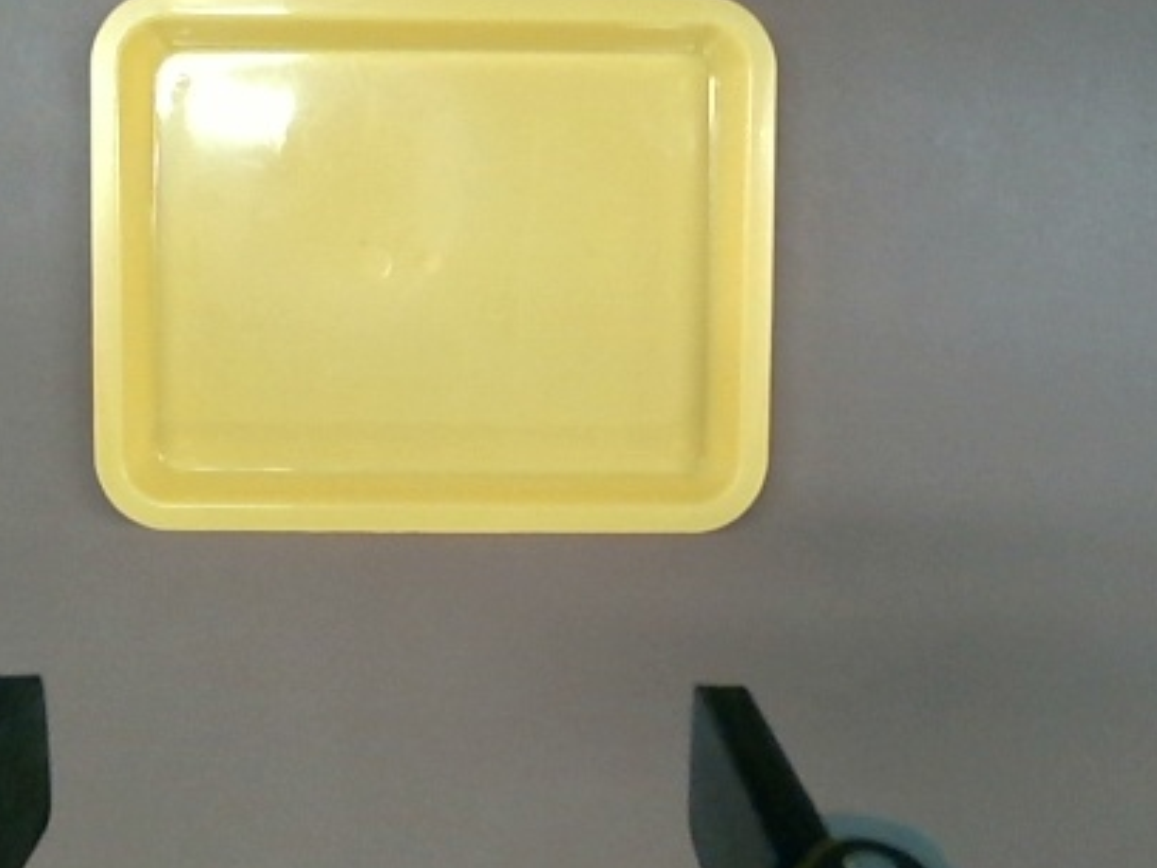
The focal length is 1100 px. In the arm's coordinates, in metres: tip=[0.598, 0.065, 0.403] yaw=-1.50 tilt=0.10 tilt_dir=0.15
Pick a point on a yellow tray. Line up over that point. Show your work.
Yellow tray: at (432, 262)
Spot straight below the gripper: (431, 409)
Offset right in the picture ≈ 0.001 m
Offset up in the picture ≈ 0.075 m
Picture right, in the arm's axes = (cos(yaw), sin(yaw)) = (cos(-1.50), sin(-1.50)) = (0.071, -0.997)
Picture up, in the arm's axes = (-sin(yaw), cos(yaw)) = (0.997, 0.071)
Move = offset right * picture right + offset up * picture up = 0.001 * (0.071, -0.997) + 0.075 * (0.997, 0.071) = (0.075, 0.004) m
New position = tip + move = (0.598, 0.065) + (0.075, 0.004) = (0.673, 0.069) m
Length of the move = sqrt(0.075^2 + 0.004^2) = 0.075 m
Lined up already (within 0.02 m)? 0.075 >= 0.02, so no
